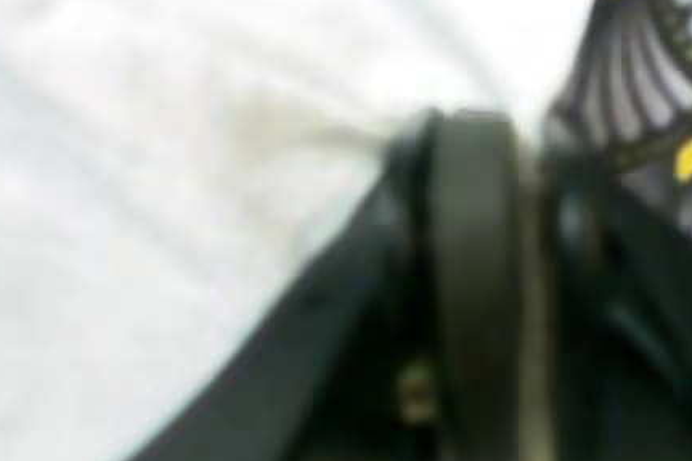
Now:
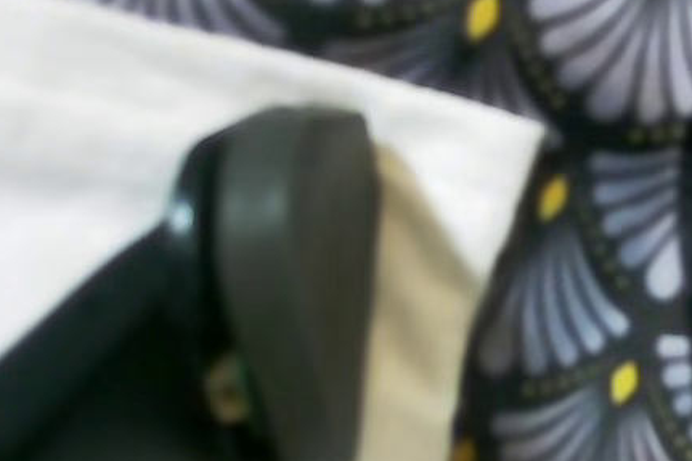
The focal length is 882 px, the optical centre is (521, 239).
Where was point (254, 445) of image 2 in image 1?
on the gripper
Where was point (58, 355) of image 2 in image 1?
on the gripper
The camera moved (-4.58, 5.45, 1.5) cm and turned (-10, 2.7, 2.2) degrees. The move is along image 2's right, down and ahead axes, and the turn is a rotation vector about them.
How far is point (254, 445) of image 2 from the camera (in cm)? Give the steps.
In image 1: it moves with the camera, so can't triangulate
Depth: about 9.1 cm
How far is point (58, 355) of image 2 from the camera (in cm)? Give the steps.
In image 1: it moves with the camera, so can't triangulate
Depth: about 7.2 cm
